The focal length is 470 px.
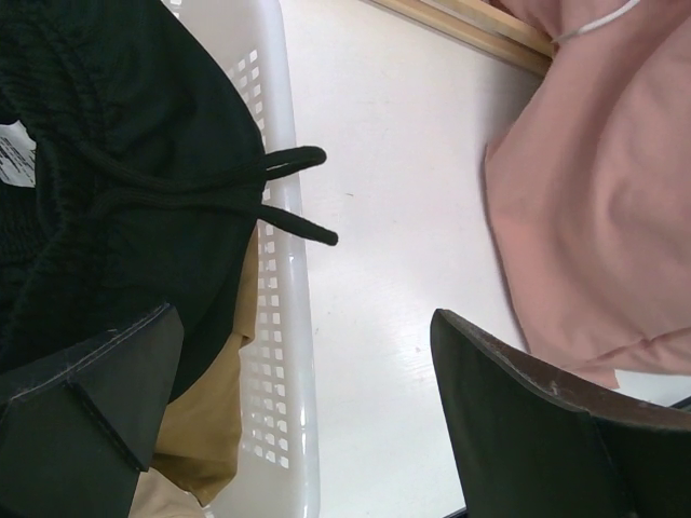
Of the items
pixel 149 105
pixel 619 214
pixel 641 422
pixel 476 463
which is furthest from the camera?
pixel 619 214

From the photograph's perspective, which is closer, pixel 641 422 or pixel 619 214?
pixel 641 422

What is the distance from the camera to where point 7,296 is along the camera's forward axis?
0.590 ft

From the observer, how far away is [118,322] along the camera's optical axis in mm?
188

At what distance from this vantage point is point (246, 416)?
295 millimetres

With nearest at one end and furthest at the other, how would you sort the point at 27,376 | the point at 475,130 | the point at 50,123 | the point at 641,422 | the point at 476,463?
the point at 641,422, the point at 27,376, the point at 476,463, the point at 50,123, the point at 475,130

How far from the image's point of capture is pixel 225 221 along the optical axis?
227 millimetres

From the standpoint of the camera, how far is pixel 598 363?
46.1cm

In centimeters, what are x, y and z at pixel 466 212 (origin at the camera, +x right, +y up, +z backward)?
(11.9, 4.6, -46.9)

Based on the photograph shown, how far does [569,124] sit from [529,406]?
1.277 ft

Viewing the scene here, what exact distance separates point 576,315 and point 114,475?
1.444 ft

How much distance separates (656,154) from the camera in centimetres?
36.0

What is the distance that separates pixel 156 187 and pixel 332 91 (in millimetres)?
249

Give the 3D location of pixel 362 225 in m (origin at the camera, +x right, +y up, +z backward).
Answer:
(0.014, 0.029, -0.411)

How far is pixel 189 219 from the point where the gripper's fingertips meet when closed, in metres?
0.092

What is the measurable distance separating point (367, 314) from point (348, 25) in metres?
0.257

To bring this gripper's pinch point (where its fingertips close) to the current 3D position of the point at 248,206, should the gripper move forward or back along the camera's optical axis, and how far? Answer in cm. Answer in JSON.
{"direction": "forward", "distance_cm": 8.6}

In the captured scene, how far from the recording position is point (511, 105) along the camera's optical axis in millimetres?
509

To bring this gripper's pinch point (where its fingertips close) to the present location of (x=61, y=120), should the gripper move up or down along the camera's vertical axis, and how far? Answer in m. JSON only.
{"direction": "up", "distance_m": 0.069}

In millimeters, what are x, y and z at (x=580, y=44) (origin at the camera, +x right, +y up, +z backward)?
(192, 176, -395)

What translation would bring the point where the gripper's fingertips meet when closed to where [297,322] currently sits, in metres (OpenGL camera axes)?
(-0.014, -0.017, -0.113)

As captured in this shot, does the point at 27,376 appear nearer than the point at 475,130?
Yes

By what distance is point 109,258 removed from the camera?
182mm

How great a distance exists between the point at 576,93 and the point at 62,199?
1.295 feet

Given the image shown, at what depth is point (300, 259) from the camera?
0.267m

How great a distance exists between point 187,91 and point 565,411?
20.9cm

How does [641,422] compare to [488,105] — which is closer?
[641,422]
